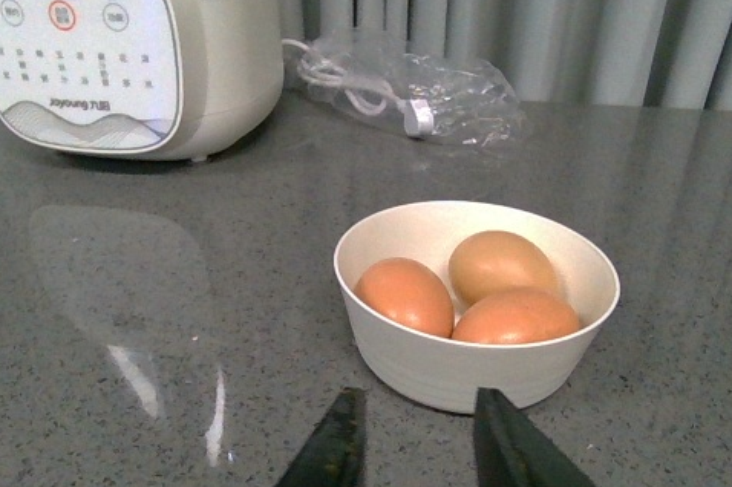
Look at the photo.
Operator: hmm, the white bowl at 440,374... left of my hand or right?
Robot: Right
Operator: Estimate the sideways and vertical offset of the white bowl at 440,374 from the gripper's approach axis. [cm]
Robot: 2.2cm to the right, 7.8cm down
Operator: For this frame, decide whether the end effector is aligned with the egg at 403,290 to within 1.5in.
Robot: No
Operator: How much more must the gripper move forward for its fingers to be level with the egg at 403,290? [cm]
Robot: Approx. 13.7cm
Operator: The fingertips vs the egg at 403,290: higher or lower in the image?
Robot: Lower
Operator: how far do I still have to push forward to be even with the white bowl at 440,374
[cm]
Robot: Approx. 10.1cm
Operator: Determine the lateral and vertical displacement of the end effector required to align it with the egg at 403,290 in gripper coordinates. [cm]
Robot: 1.0cm to the right, 6.4cm down
